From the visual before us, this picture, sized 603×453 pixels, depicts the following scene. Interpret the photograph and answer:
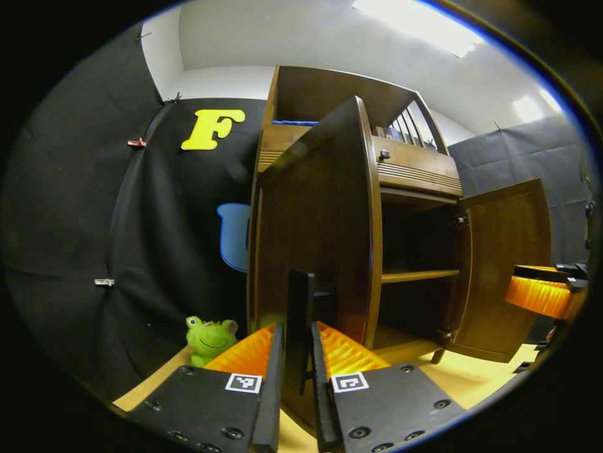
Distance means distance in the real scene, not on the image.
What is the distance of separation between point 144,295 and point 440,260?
3.695 ft

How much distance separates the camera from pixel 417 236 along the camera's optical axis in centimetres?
66.3

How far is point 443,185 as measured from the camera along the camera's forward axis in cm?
43.9

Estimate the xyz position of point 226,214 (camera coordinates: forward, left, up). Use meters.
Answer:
(0.791, 0.310, 0.055)

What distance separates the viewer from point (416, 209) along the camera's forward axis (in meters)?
0.59

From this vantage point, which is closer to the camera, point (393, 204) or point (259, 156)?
point (259, 156)

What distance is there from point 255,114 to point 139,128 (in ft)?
2.10

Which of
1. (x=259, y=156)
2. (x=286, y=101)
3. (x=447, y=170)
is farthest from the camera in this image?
(x=286, y=101)

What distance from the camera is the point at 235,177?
0.83 meters

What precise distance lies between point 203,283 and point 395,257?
796 mm

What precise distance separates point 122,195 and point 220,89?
3.521ft

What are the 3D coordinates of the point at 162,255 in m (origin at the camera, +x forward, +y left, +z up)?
(0.677, 0.566, -0.132)

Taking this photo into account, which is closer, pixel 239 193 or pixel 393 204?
pixel 393 204

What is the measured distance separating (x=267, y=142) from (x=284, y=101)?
549 mm

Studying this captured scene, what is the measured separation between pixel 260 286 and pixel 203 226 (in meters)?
0.53

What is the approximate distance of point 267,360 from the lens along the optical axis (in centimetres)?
7.9

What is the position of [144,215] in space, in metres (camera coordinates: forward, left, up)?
(0.664, 0.662, 0.056)

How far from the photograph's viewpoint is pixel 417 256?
0.65m

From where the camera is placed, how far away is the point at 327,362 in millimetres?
74

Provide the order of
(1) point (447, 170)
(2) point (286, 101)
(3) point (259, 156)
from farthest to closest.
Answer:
(2) point (286, 101) > (1) point (447, 170) > (3) point (259, 156)

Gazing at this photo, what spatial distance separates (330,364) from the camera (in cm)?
7.3

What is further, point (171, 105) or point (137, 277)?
point (171, 105)

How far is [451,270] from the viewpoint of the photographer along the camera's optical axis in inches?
17.03
